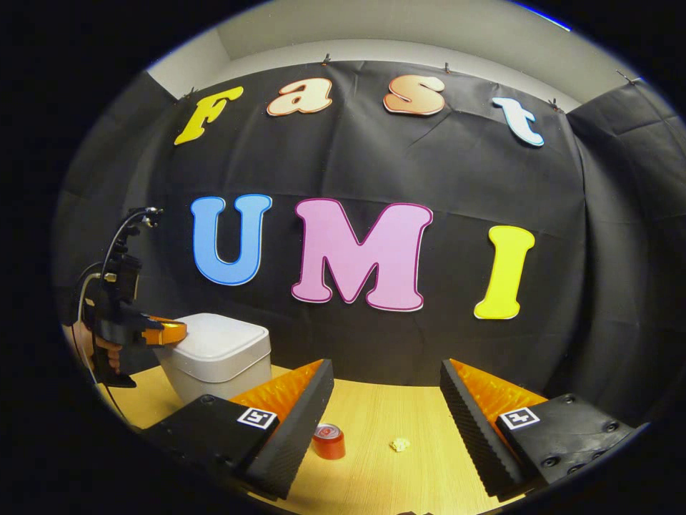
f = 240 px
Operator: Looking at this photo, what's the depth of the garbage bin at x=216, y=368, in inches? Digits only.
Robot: 10.7
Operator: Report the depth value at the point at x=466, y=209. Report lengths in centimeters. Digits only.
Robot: 51.2
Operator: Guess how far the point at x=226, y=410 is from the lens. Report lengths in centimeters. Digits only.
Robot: 6.6
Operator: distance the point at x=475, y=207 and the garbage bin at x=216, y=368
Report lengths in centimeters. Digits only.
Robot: 68.2
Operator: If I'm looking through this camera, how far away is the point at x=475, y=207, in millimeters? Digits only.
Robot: 508
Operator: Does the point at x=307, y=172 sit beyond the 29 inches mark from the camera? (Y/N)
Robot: N
